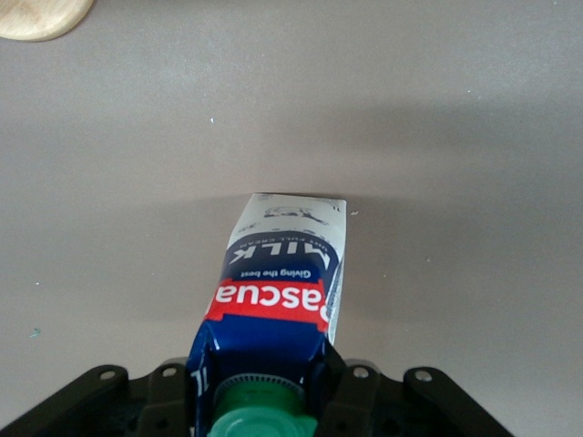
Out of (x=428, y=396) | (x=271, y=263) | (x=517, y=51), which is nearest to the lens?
(x=428, y=396)

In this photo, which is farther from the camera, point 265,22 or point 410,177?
point 410,177

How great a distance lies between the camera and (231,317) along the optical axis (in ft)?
0.41

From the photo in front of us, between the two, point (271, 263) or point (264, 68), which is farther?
point (264, 68)

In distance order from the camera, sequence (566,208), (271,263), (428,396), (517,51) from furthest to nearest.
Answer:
(566,208)
(517,51)
(271,263)
(428,396)

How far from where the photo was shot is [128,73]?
0.26m

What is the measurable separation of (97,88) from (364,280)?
264 millimetres

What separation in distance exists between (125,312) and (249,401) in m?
0.27

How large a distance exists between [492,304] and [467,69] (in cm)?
20.1

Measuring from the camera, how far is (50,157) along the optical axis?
0.928 ft

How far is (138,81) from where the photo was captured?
26.1cm

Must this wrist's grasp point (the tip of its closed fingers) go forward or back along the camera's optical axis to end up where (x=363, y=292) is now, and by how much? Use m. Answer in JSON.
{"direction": "forward", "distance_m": 0.150}

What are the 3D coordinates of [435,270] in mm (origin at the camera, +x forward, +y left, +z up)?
(304, -122, -42)

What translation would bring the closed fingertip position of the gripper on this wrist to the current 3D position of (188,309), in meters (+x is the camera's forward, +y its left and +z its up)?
(0.163, 0.088, -0.018)

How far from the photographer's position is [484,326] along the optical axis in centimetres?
32.2

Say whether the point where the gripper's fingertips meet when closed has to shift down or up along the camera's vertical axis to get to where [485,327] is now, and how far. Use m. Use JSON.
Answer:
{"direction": "down", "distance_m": 0.034}

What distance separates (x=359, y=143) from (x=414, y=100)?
50 millimetres

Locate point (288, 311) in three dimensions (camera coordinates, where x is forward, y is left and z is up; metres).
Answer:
(0.127, 0.002, -0.032)

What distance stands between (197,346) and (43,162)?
0.25 m

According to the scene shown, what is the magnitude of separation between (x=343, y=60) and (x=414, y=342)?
254 millimetres

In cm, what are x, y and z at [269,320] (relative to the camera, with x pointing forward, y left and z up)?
(12.4, 0.9, -3.5)

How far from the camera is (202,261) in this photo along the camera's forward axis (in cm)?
31.0

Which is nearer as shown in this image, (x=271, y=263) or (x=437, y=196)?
(x=271, y=263)

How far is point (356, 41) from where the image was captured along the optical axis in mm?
247

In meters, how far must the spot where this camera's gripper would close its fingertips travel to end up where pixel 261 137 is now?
0.17

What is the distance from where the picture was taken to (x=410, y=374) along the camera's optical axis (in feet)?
0.37

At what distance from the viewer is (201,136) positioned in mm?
273
